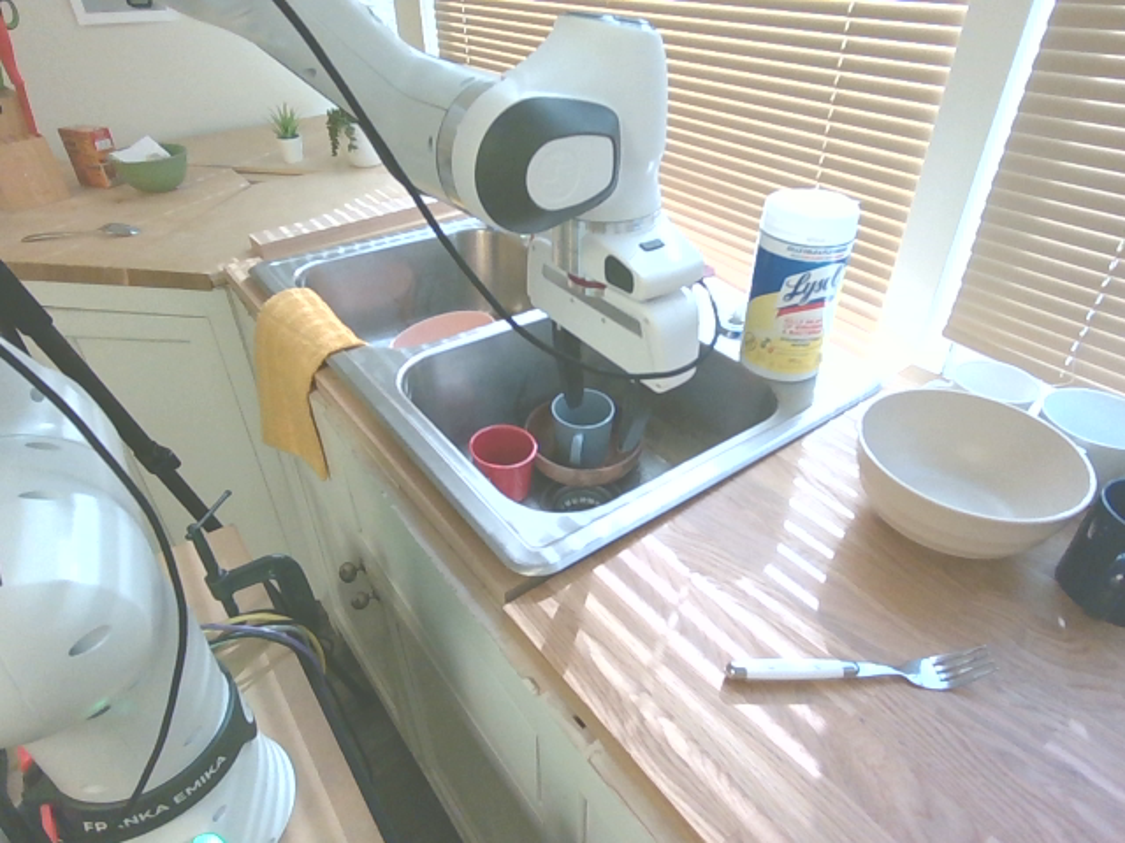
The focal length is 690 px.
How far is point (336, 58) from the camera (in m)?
0.433
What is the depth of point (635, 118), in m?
0.467
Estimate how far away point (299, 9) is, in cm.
39.9
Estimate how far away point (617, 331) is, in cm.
56.3
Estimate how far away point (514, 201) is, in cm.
43.1
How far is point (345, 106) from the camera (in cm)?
46.2
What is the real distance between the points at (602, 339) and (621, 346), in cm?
2.6
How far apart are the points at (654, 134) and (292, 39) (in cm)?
23.6
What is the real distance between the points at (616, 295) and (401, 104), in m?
0.201
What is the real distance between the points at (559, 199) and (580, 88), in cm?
6.9
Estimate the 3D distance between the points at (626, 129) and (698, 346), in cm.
16.8
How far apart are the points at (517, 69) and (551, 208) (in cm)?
8.9
